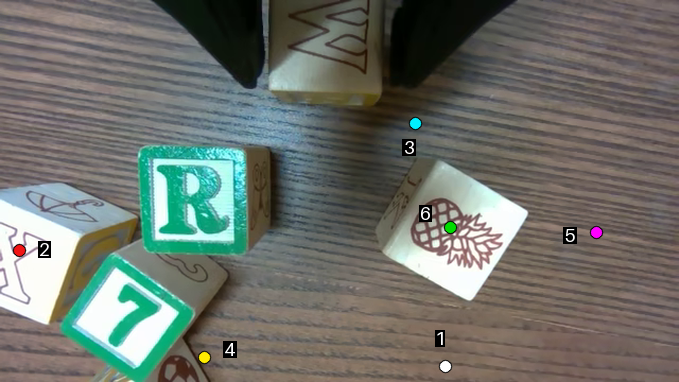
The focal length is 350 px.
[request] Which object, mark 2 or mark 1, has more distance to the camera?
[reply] mark 1
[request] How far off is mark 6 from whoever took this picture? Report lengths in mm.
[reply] 94
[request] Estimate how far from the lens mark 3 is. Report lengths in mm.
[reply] 121
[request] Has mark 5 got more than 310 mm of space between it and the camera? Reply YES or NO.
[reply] NO
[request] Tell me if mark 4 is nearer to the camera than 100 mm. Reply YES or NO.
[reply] NO
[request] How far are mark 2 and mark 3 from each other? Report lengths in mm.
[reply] 125
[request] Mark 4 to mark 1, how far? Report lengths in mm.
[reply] 95
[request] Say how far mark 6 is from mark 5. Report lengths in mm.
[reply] 75
